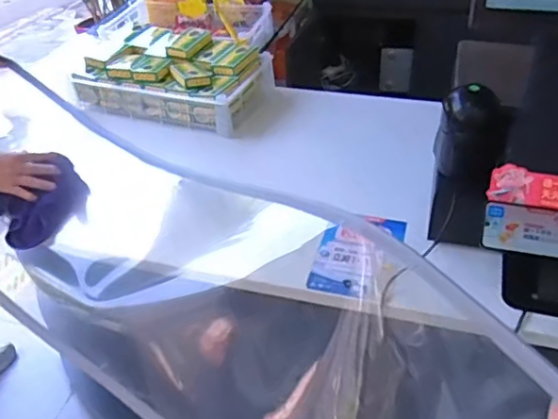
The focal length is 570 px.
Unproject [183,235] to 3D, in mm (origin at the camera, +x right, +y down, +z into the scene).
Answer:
(-194, 53, 1159)

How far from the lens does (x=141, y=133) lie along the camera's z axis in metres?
1.457

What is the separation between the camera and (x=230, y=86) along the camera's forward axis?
1389 millimetres

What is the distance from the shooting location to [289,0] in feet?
7.674

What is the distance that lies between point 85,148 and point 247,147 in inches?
16.28

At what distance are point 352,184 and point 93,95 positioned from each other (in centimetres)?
73.4

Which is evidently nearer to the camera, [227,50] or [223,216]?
[223,216]

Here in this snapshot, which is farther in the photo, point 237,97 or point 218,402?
point 218,402

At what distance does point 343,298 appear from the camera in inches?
35.86

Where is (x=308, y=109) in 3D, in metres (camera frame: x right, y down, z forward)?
(0.076, -0.254, 1.461)

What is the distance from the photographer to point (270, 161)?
136.2 cm

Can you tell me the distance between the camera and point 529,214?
840mm

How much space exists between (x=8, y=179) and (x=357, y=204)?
0.689m

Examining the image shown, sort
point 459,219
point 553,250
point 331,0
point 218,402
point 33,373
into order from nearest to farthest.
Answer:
point 553,250 < point 459,219 < point 218,402 < point 33,373 < point 331,0

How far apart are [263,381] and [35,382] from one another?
803 mm

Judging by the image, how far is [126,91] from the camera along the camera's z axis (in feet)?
4.643

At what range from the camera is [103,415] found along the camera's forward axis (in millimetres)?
1662

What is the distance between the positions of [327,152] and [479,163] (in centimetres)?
42.1

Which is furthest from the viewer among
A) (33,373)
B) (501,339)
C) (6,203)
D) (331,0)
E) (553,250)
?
(331,0)

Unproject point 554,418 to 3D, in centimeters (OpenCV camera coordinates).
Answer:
(23.9, 18.1, 49.5)

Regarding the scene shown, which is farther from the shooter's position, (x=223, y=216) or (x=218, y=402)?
(x=218, y=402)

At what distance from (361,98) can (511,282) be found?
66.7 cm

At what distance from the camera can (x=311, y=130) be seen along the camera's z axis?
1385 millimetres
